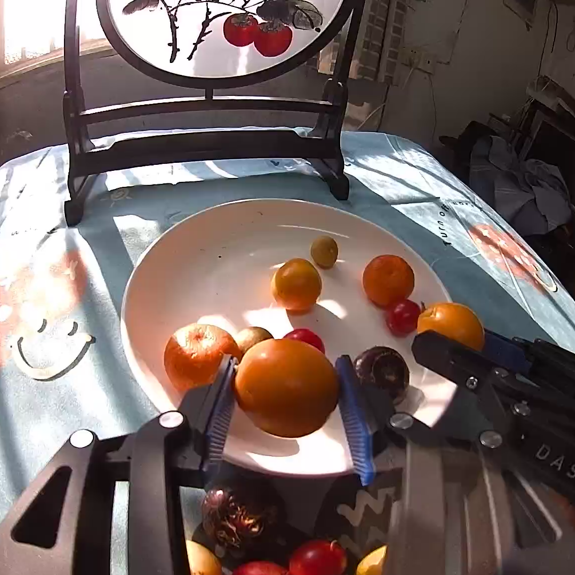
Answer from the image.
If a robot sorting these two by position mixed up its rule and ordered them left-to-right instead of right-to-left, which comes first, the dark round fruit at column 380, row 367 or the large orange fruit at column 286, row 385? the large orange fruit
Trimming the picture strip by strip from its bottom, does the large orange fruit at column 286, row 385 survive longer than the tomato at column 239, row 26? no
An instruction says 'move ___ from the dark round fruit at column 380, row 367 to reach the large orange fruit at column 286, row 385' in the camera's view. Which word would make it wrong, left or right? right
Of the statements the large orange fruit at column 286, row 385 is nearer or the tomato at column 239, row 26 is nearer, regarding closeness to the lens, which one holds? the large orange fruit is nearer
If a photographer sorted just the tomato at column 239, row 26 and the large orange fruit at column 286, row 385 into near and far layers, would the large orange fruit at column 286, row 385 go in the foreground or the background? the foreground
